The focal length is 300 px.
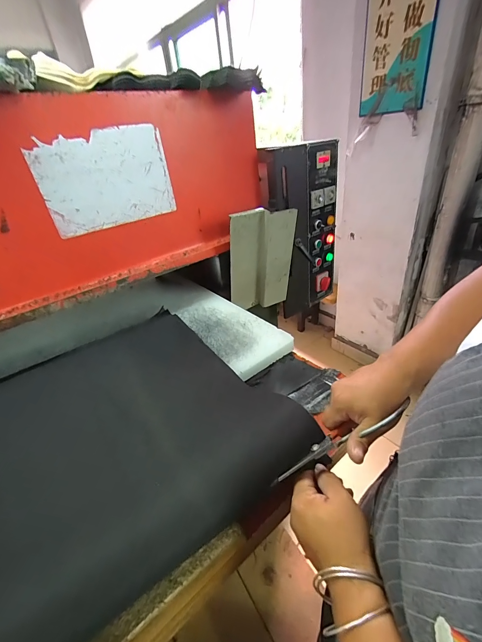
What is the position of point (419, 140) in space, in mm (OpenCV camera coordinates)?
(789, -793, 1288)

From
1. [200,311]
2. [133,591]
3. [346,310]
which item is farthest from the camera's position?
[346,310]

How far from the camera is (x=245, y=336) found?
0.651 m

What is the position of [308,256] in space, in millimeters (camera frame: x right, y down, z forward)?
(202, -190, 880)

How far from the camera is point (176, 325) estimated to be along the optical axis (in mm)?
693

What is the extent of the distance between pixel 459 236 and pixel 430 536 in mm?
1706

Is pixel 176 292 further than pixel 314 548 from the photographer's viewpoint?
Yes

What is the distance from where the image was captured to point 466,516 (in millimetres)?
159

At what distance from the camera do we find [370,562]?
26.2cm

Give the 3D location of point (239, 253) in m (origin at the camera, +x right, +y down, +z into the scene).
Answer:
(-0.002, -0.174, 0.779)

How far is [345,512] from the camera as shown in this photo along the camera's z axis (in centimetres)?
29.5

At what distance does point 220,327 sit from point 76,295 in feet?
0.982

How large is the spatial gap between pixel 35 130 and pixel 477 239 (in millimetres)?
1793

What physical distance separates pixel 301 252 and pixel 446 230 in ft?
3.366

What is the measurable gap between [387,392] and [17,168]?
642 millimetres

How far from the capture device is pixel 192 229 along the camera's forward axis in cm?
74.2

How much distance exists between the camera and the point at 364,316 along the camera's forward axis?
1.862 meters

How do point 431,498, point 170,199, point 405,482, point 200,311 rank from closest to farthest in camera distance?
point 431,498 → point 405,482 → point 170,199 → point 200,311

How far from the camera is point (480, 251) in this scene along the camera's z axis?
1.407 m

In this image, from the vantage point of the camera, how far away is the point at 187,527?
0.307 metres

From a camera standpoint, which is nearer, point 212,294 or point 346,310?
point 212,294

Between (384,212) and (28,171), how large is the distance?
5.089 ft

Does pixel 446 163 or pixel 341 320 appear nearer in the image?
pixel 446 163
